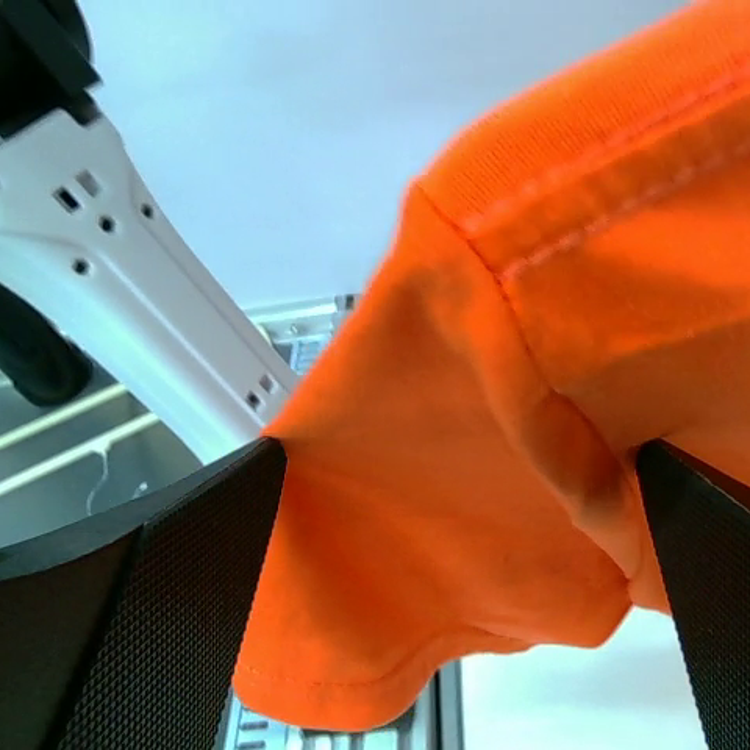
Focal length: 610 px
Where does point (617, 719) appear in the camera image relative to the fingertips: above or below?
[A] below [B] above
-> [A] below
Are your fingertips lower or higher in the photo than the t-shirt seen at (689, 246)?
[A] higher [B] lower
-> [B] lower
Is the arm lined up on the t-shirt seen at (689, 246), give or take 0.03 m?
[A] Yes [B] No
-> [B] No
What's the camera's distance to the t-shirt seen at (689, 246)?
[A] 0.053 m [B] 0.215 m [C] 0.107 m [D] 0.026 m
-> [C] 0.107 m
